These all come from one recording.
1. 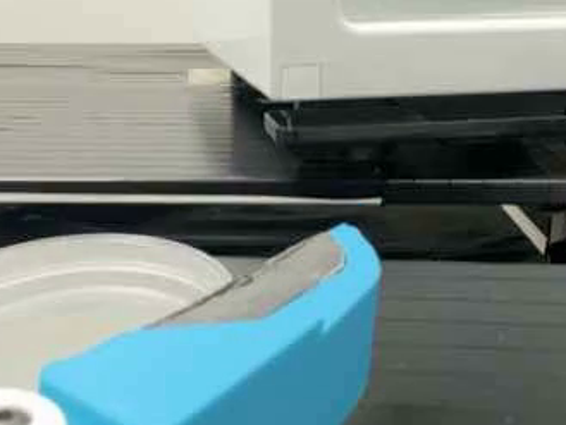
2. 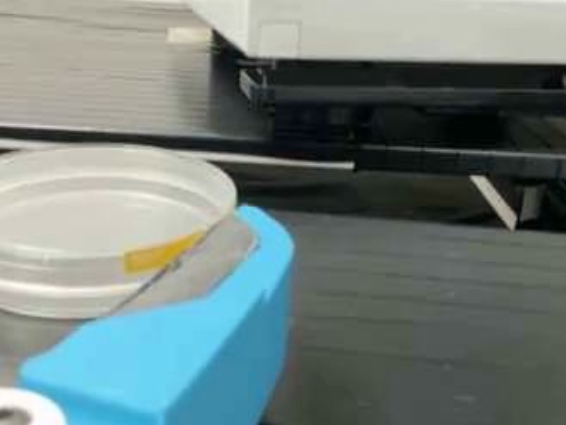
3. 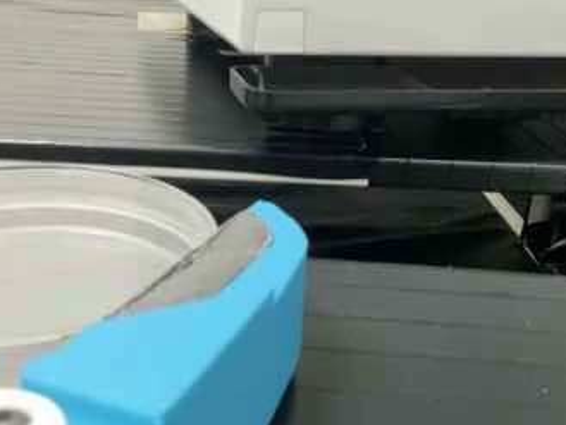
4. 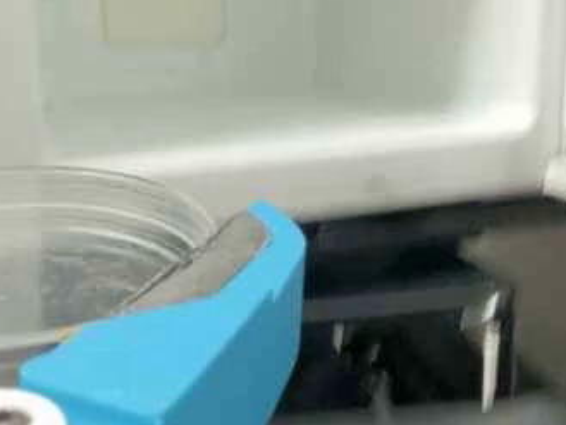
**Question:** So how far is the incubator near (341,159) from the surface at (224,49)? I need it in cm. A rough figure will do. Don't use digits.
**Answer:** Twenty-seven centimetres.

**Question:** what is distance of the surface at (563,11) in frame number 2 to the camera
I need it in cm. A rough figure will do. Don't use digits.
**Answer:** Thirty-eight centimetres.

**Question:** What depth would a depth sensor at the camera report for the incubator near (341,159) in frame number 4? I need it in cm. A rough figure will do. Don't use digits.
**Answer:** Thirty-eight centimetres.

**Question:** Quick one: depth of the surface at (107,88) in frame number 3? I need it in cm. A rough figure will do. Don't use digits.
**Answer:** Forty centimetres.

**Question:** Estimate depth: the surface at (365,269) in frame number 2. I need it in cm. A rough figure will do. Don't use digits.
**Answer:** Twenty-three centimetres.

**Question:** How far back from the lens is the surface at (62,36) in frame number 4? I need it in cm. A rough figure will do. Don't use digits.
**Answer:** Fifty-seven centimetres.

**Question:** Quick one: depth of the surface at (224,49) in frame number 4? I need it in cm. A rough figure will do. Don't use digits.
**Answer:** Sixty-two centimetres.

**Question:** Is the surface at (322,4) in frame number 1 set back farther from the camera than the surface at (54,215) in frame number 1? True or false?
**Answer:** False.

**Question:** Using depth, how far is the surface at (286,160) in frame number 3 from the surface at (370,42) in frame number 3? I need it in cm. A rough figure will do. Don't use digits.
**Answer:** Six centimetres.

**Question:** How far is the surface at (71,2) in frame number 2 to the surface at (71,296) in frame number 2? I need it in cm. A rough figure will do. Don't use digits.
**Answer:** Seventy-three centimetres.

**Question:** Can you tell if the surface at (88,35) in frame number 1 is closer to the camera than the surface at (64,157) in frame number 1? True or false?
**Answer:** False.

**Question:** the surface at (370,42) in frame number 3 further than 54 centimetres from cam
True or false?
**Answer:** False.

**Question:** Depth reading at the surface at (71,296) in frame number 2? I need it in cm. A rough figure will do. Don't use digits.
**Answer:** Nineteen centimetres.

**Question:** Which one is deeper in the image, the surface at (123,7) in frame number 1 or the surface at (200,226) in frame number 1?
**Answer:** The surface at (123,7) in frame number 1.

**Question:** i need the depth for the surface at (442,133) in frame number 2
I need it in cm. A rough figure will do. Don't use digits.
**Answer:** Forty centimetres.

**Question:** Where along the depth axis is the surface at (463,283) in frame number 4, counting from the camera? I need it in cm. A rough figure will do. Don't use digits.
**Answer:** Forty centimetres.

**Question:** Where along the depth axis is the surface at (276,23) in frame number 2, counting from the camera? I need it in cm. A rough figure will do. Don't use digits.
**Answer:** Thirty-five centimetres.

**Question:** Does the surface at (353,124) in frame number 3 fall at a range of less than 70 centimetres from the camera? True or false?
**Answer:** True.

